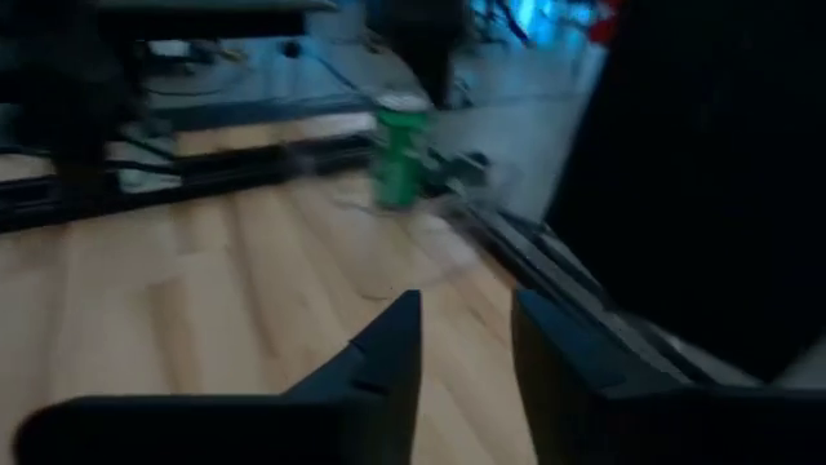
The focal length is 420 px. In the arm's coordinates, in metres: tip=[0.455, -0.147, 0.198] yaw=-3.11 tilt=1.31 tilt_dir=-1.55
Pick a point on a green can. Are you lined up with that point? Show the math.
Green can: at (403, 111)
Spot straight below the gripper: below the image
Offset right in the image ≈ -0.023 m
Offset up in the image ≈ 0.351 m
Image right, in the arm's axes = (cos(yaw), sin(yaw)) = (cos(-3.11), sin(-3.11)) = (-1.000, -0.032)
Image up, in the arm's axes = (-sin(yaw), cos(yaw)) = (0.032, -1.000)
Move = offset right · image right + offset up · image up = -0.023 · (-1.000, -0.032) + 0.351 · (0.032, -1.000) = (0.034, -0.350) m
Goal = tip + move = (0.455, -0.147) + (0.034, -0.350) = (0.489, -0.497) m
Distance to move = √(0.034² + (-0.350)²) = 0.352 m
Lined up (within 0.02 m)? 0.352 ≥ 0.02, so no
